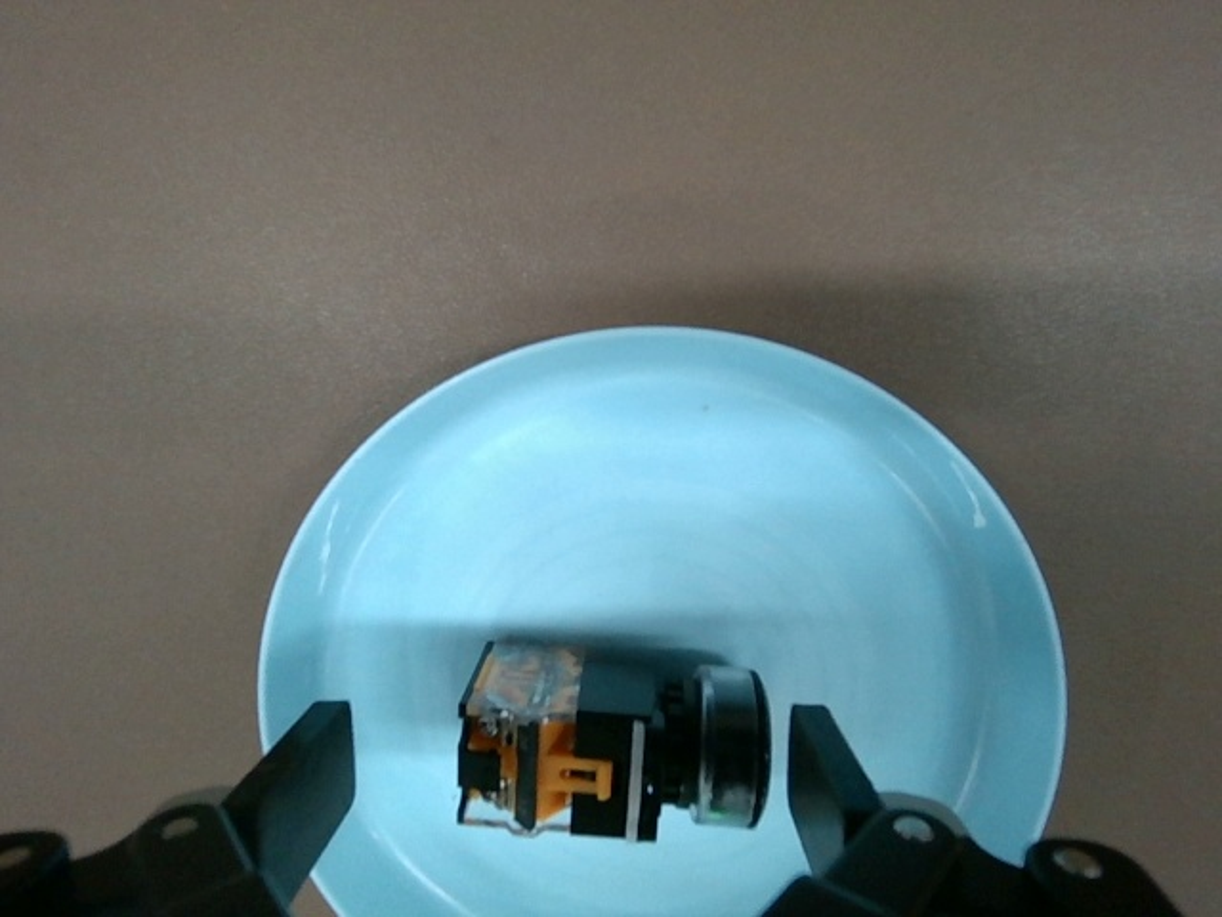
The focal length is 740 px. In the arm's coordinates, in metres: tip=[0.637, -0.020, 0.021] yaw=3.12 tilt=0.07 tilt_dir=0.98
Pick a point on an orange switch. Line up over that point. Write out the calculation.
Orange switch: pixel (613, 742)
Spot straight below the gripper: (570, 746)
Gap right in the picture ≈ 0.010 m
Gap up in the picture ≈ 0.005 m
Picture right, in the arm's axes = (cos(yaw), sin(yaw)) = (cos(3.12), sin(3.12)) = (-1.000, 0.022)
Picture up, in the arm's axes = (-sin(yaw), cos(yaw)) = (-0.022, -1.000)
Move = gap right · picture right + gap up · picture up = 0.010 · (-1.000, 0.022) + 0.005 · (-0.022, -1.000) = (-0.010, -0.005) m
New position = tip + move = (0.637, -0.020) + (-0.010, -0.005) = (0.627, -0.025) m
Length of the move = √((-0.010)² + (-0.005)²) = 0.011 m
Lined up to begin with (within 0.02 m)? 0.011 < 0.02, so yes
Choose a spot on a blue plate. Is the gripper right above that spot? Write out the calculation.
Blue plate: pixel (667, 440)
Spot straight below the gripper: (570, 746)
Gap right in the picture ≈ 0.023 m
Gap up in the picture ≈ 0.067 m
Picture right, in the arm's axes = (cos(yaw), sin(yaw)) = (cos(3.12), sin(3.12)) = (-1.000, 0.022)
Picture up, in the arm's axes = (-sin(yaw), cos(yaw)) = (-0.022, -1.000)
Move = gap right · picture right + gap up · picture up = 0.023 · (-1.000, 0.022) + 0.067 · (-0.022, -1.000) = (-0.024, -0.066) m
New position = tip + move = (0.637, -0.020) + (-0.024, -0.066) = (0.613, -0.086) m
Length of the move = √((-0.024)² + (-0.066)²) = 0.070 m
Lined up (within 0.02 m)? 0.070 ≥ 0.02, so no
